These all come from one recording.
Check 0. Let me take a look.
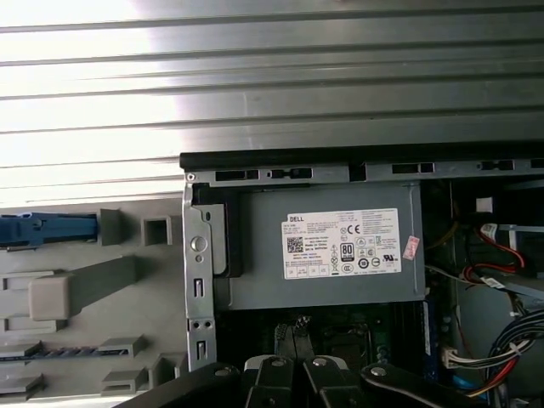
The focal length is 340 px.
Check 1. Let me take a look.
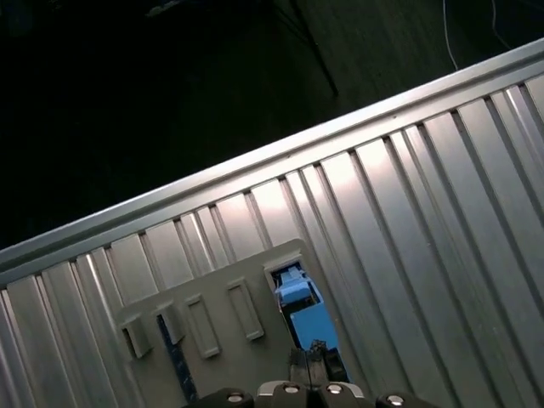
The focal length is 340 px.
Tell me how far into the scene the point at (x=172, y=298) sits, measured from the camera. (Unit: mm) 332 millimeters
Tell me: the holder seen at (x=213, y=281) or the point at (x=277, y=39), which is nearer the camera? the holder seen at (x=213, y=281)
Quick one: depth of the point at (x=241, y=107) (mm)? 1119 millimeters
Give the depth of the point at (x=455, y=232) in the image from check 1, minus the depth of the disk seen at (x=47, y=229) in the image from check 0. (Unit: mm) 93 millimeters
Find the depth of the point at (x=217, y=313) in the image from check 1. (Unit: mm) 329 millimeters
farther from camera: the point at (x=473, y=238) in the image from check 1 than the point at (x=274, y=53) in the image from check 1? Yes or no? no
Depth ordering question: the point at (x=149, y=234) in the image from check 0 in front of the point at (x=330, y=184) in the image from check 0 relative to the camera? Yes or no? no
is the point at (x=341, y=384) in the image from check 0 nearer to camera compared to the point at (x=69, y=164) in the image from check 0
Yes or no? yes
